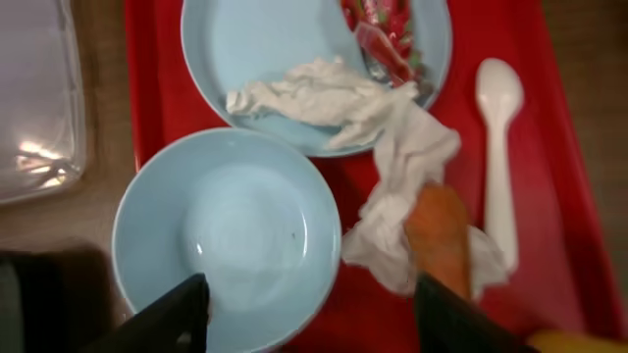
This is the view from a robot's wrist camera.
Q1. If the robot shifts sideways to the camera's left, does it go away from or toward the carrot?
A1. away from

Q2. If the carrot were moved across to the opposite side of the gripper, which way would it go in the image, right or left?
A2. left

